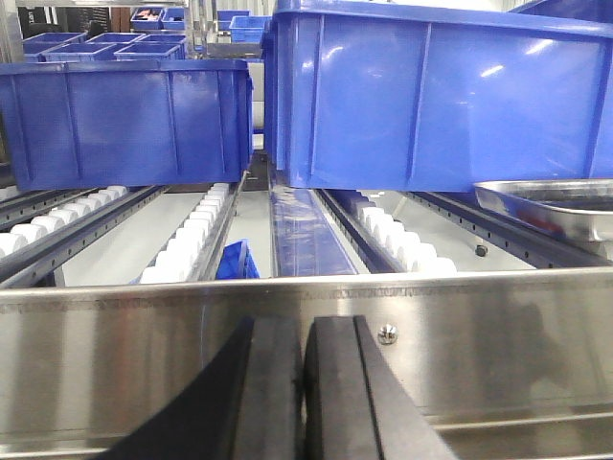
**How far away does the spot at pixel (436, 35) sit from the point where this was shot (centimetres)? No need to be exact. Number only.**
44

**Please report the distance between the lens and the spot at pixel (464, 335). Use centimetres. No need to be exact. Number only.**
21

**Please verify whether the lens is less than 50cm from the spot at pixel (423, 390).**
yes

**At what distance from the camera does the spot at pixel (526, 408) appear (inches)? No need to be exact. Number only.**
8

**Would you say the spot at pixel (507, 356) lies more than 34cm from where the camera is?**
no

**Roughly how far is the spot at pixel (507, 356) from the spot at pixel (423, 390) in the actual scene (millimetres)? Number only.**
40

